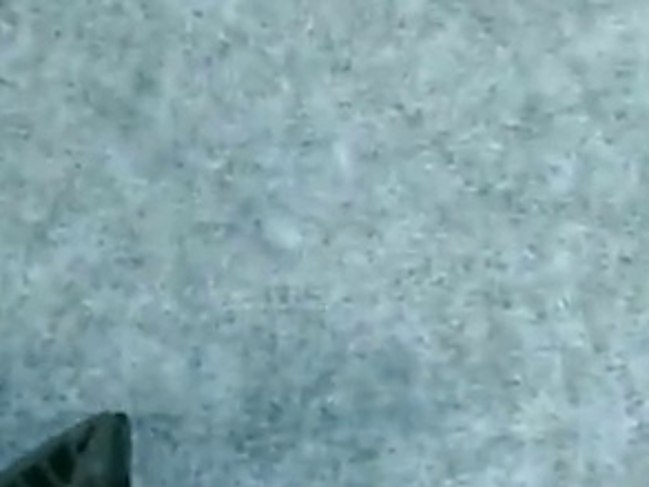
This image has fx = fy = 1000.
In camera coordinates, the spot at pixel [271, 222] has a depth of 7 in.
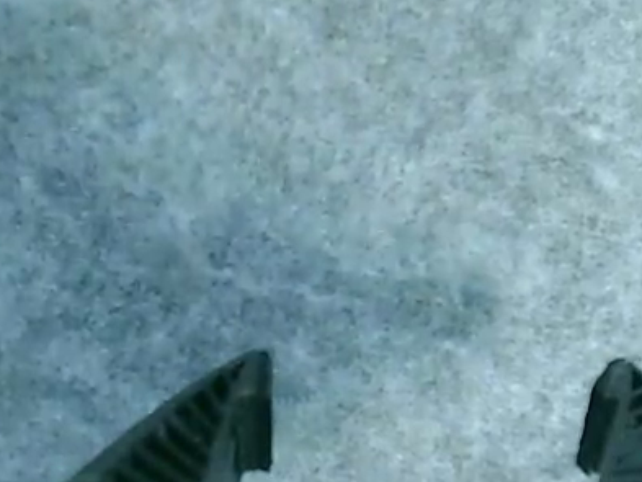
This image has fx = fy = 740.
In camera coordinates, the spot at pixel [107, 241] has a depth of 6 in.
